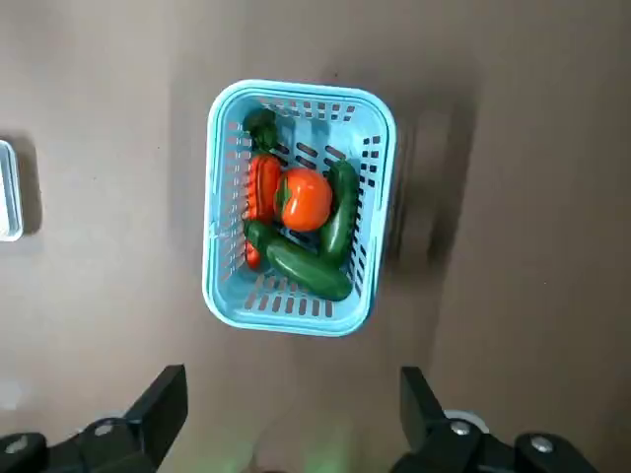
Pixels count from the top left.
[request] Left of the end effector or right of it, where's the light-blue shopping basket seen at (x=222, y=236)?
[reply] Left.
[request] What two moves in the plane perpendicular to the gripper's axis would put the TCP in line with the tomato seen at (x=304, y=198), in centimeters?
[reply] 0.8 centimeters to the left / 6.6 centimeters up.
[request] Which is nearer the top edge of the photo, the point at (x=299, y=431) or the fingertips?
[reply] The fingertips.
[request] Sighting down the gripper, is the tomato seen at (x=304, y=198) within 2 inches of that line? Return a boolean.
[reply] False
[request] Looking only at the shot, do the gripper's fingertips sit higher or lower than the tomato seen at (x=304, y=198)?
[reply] Lower.
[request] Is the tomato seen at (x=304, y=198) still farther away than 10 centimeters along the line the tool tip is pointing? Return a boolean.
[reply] True
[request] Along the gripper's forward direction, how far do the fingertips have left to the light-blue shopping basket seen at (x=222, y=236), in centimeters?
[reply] 29.8 centimeters.
